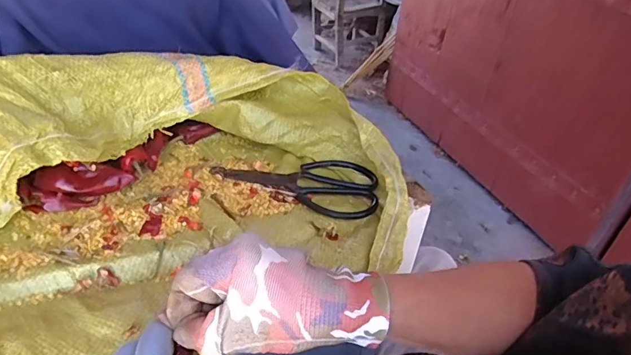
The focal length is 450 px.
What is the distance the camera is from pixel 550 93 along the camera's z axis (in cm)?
132.1

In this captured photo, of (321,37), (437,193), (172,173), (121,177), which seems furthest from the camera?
(321,37)

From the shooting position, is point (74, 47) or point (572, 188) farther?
point (572, 188)

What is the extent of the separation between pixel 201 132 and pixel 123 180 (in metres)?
0.136

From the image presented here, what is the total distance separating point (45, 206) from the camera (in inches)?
17.45

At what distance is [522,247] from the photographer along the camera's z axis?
1.391 metres

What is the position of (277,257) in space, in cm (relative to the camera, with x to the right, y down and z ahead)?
(-2.3, 4.9, 27.8)

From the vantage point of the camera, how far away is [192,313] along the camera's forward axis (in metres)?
0.282

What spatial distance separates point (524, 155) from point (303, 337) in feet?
4.241

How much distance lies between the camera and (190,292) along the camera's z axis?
0.899 feet

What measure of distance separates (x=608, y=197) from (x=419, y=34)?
96.0 centimetres

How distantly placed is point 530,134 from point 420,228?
1045 mm

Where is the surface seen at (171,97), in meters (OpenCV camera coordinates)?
(-0.161, -0.089, 0.502)

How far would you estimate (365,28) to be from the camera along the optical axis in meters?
2.655

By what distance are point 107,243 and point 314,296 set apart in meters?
0.243

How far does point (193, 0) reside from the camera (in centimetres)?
58.9

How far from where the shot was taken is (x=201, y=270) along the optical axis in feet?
0.886

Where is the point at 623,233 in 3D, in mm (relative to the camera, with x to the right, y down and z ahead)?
(768, 141, 1159)

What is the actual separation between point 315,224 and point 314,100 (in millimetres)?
203

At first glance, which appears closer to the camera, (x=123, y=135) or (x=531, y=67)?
(x=123, y=135)

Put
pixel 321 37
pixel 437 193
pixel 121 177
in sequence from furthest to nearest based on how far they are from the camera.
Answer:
1. pixel 321 37
2. pixel 437 193
3. pixel 121 177

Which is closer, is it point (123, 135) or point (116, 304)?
point (116, 304)

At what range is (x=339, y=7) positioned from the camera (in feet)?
7.741
